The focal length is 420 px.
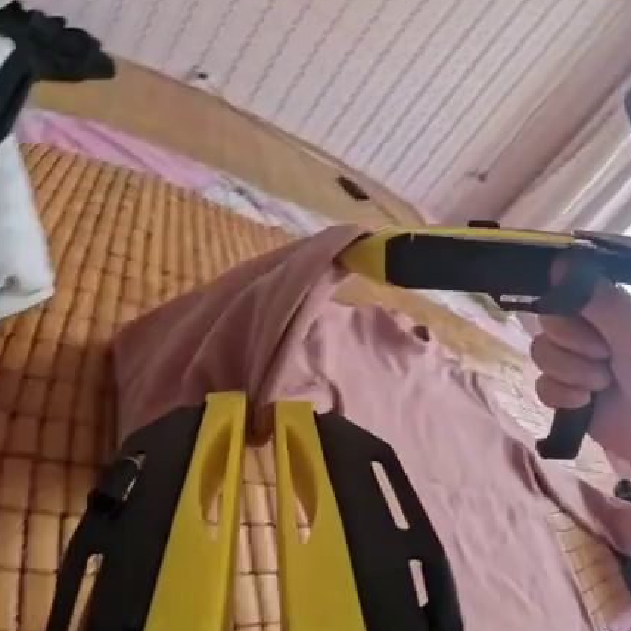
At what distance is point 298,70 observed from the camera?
4.915 ft

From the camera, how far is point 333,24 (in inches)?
55.26

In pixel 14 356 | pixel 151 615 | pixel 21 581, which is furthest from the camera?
pixel 14 356

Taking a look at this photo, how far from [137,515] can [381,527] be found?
0.163 ft

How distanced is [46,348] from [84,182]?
332mm

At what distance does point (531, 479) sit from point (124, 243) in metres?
0.721

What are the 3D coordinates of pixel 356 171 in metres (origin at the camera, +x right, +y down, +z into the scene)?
(0.179, -0.613, 1.748)

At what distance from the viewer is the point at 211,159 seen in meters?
0.874

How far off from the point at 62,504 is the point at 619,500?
3.412ft

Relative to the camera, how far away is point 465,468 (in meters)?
0.545

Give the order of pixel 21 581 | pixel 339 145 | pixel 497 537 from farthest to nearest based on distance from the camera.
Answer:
1. pixel 339 145
2. pixel 497 537
3. pixel 21 581

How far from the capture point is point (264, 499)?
0.317 meters

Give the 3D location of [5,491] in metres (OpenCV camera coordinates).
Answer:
(-0.201, 0.107, 0.203)

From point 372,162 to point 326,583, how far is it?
193.4 centimetres

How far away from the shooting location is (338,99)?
161.4 cm

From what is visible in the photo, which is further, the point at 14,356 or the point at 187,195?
the point at 187,195

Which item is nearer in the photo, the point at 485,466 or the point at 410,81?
the point at 485,466

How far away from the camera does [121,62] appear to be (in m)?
1.204

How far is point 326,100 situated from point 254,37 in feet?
1.258

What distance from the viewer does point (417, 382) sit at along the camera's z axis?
2.084 feet

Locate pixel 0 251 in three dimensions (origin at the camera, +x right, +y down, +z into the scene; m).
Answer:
(-0.219, -0.055, 0.242)

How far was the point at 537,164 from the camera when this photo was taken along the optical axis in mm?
1965

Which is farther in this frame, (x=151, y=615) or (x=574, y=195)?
(x=574, y=195)
